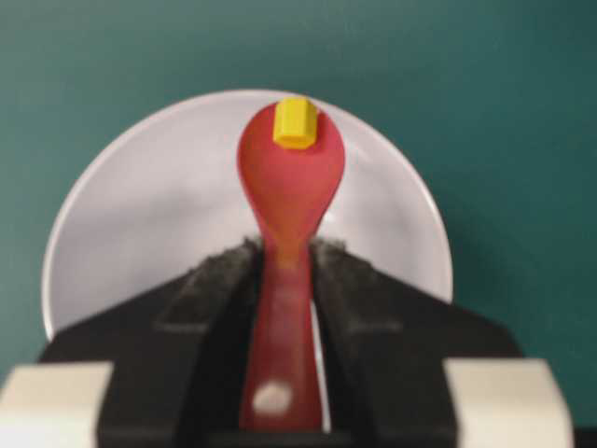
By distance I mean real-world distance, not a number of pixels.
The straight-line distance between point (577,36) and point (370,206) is 17.3 centimetres.
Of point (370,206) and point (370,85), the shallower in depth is point (370,206).
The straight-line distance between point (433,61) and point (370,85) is 3.8 centimetres.
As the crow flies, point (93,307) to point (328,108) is 12.5 centimetres.
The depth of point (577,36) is 33.7 centimetres.
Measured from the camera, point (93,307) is 24.3 centimetres away.
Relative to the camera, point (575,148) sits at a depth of 31.4 centimetres.
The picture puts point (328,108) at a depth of 25.2 centimetres.
